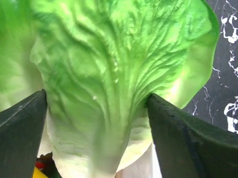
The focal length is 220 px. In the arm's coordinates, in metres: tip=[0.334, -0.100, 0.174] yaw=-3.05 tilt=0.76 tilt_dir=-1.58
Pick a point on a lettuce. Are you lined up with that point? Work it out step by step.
Lettuce: pixel (106, 37)
Spot straight below the gripper: (96, 97)
Offset right in the image ≈ 0.003 m
Offset up in the image ≈ 0.039 m
Image right, in the arm's axes = (cos(yaw), sin(yaw)) = (cos(-3.05), sin(-3.05)) = (-0.996, -0.091)
Image up, in the arm's axes = (-sin(yaw), cos(yaw)) = (0.091, -0.996)
Move = offset right × image right + offset up × image up = 0.003 × (-0.996, -0.091) + 0.039 × (0.091, -0.996) = (0.001, -0.039) m
Target = tip + move = (0.334, -0.100) + (0.001, -0.039) = (0.335, -0.139) m
Length of the move = √(0.001² + (-0.039)²) = 0.039 m
Lined up (within 0.02 m)? 0.039 ≥ 0.02, so no
